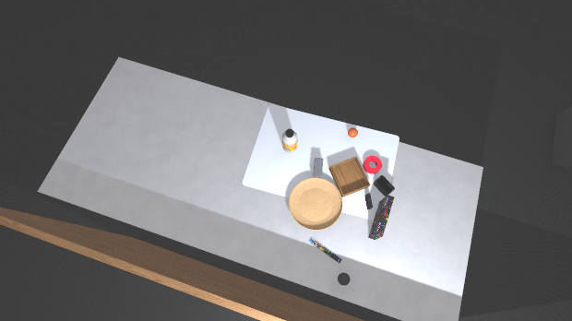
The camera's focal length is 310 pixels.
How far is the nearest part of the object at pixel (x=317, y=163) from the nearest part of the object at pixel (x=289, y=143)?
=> 3 inches
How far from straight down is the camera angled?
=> 21°
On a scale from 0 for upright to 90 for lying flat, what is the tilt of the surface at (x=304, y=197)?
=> 89°
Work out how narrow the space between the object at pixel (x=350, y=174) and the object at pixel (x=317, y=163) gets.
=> 1 inch
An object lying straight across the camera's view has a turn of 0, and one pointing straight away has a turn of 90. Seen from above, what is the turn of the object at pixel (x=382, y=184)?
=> 50°
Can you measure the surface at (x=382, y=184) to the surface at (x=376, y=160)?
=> 4 inches
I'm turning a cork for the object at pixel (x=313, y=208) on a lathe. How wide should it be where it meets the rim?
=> 8 inches
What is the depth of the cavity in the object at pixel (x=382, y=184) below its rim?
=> 1 inch
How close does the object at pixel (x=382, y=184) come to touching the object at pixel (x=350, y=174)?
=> 1 inch
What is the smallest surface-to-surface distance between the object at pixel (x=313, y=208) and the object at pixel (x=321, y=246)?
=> 1 inch
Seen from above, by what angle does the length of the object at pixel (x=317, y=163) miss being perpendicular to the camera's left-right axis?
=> 9°
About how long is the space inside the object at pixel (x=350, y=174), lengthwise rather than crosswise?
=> 5 inches
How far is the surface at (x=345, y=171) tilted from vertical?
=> 90°
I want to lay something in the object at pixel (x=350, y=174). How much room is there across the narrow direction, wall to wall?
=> 4 inches
